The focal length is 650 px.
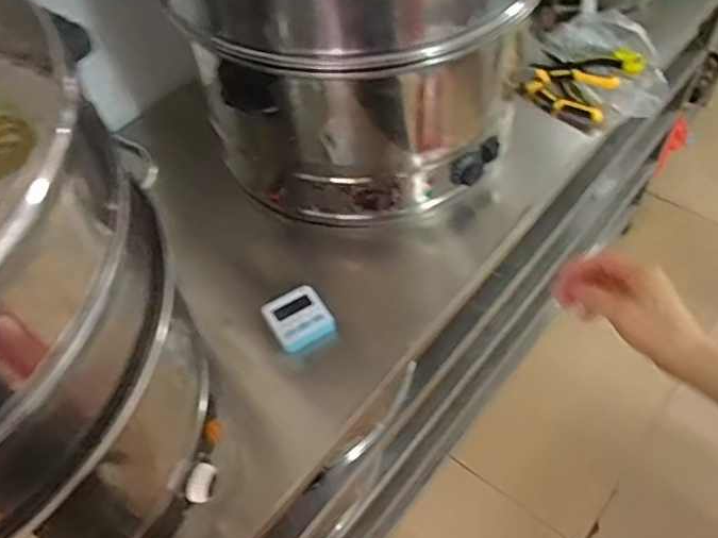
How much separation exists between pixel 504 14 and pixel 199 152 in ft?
1.934

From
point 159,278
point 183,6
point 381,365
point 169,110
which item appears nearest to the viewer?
point 159,278

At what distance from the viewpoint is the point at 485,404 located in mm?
1392

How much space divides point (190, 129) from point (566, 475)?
1068mm

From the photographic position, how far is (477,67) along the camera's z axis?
91.2cm

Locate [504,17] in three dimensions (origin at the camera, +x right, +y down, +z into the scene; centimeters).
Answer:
(18.3, -31.5, 81.4)

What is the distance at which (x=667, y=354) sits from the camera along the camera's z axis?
20.31 inches

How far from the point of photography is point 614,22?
1075mm

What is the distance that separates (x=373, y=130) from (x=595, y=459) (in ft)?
3.010

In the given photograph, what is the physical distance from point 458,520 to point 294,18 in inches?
44.15

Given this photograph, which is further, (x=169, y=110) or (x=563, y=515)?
(x=563, y=515)

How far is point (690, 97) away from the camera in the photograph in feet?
6.297

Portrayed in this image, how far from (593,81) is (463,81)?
274 mm

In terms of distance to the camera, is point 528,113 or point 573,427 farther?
point 573,427

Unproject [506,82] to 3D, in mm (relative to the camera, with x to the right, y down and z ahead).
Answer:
(227, -286, 992)

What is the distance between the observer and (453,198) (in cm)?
101.4

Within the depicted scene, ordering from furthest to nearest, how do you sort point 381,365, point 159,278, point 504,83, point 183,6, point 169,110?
1. point 381,365
2. point 169,110
3. point 504,83
4. point 183,6
5. point 159,278

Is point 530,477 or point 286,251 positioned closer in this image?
point 286,251

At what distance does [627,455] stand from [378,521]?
0.570 meters

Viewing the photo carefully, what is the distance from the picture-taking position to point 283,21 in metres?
0.754

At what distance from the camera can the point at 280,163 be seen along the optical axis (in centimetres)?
93.3

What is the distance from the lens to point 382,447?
3.439 feet

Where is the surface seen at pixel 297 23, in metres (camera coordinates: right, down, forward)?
(-0.071, -0.283, 0.750)
